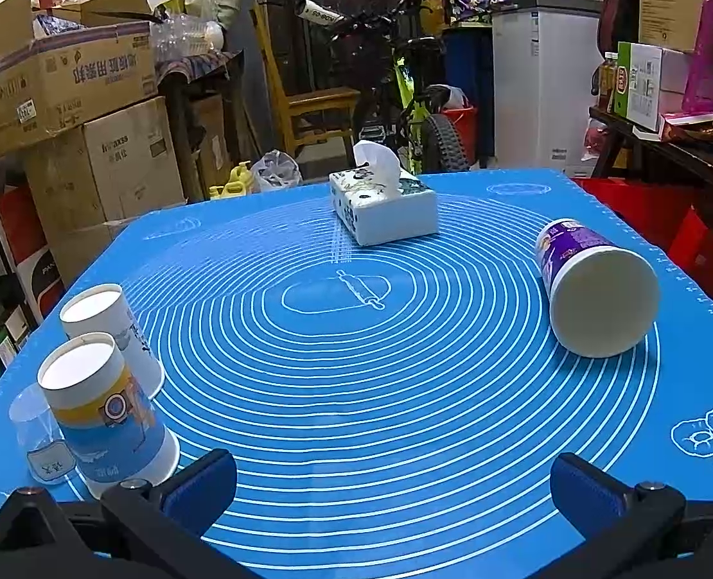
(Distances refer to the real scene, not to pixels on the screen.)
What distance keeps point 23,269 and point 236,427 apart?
112.4cm

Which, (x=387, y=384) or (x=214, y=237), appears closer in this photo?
(x=387, y=384)

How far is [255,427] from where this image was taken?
11.50 inches

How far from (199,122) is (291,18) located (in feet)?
5.24

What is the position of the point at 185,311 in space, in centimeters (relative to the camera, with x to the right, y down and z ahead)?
(-16.1, 1.8, 43.4)

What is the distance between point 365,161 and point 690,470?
1.461 feet

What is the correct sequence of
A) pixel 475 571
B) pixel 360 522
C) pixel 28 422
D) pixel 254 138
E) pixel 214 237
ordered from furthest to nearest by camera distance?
pixel 254 138
pixel 214 237
pixel 28 422
pixel 360 522
pixel 475 571

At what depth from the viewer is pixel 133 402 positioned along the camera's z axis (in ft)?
0.79

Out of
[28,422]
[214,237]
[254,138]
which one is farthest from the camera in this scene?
[254,138]

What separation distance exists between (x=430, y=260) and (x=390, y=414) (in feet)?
0.69

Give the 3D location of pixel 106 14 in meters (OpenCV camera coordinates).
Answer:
(-0.739, -0.821, 1.097)

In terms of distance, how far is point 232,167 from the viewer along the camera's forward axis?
191.7 centimetres

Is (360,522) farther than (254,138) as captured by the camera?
No

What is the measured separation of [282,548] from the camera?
212 millimetres

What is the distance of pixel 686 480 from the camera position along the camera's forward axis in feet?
0.67

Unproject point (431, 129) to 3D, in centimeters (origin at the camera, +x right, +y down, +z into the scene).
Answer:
(15.5, -34.5, 97.8)

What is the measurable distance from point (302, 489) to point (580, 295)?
0.693 ft

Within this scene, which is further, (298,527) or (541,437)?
(541,437)

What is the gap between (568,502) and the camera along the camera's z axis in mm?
115

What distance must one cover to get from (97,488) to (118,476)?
0.069ft

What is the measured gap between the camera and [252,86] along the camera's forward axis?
209.5cm

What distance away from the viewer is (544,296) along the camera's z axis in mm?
386

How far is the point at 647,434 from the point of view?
240mm
